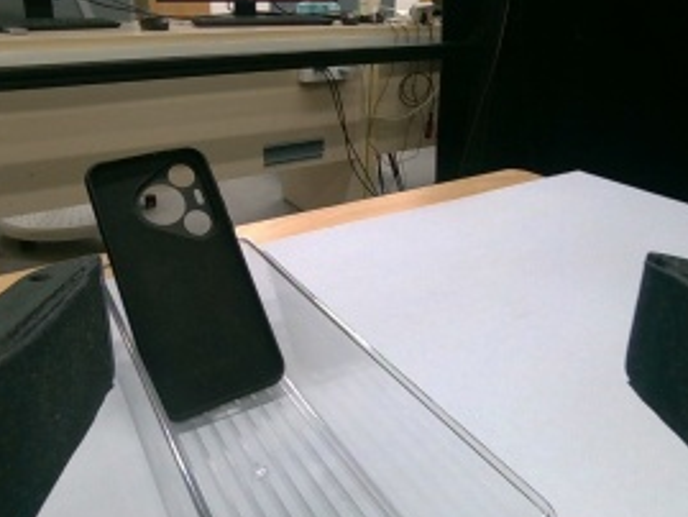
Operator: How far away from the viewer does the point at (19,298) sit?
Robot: 75 millimeters.
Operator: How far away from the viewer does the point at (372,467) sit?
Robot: 287 millimeters.
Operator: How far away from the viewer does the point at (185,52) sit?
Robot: 1388 millimeters.
